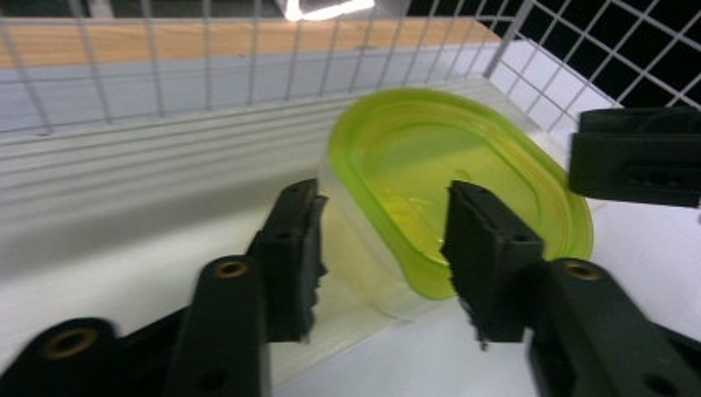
Question: How far off is the tub near (430,166) from whoever took this picture, in m? Format: JSON
Answer: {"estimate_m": 0.154}

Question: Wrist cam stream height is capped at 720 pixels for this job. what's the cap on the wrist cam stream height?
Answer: It's capped at 720 pixels.

Question: Relative to the camera, is the point at (172,88) nearer than the point at (179,207)? Format: JSON
Answer: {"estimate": false}

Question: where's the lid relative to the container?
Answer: The lid is on top of the container.

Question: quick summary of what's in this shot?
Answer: A black two-finger gripper is at a tilted clear tub with a lime-green lid on a white surface, with a white wire grid behind it.

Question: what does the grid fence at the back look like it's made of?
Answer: White-coated metal wire

Question: The point at (447,308) closer than the point at (204,234)? Format: JSON
Answer: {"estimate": false}

Question: Given the point at (100,230) and the point at (653,313), return the one closer to the camera. Format: JSON
Answer: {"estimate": "point at (100,230)"}

